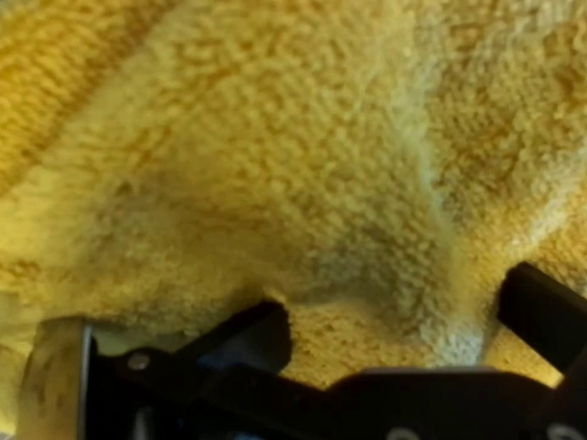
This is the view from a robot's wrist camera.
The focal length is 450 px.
Where along the depth axis is the towel @ (x=277, y=134), counting from the camera in inches? Its depth is about 4.0 in.
Please tell me the depth of the point at (x=251, y=255) as seen from the camera. Use inches. Depth: 4.8 in.
Which is more close to camera, the point at (x=495, y=209) or the point at (x=166, y=371)? The point at (x=166, y=371) is the nearer one.
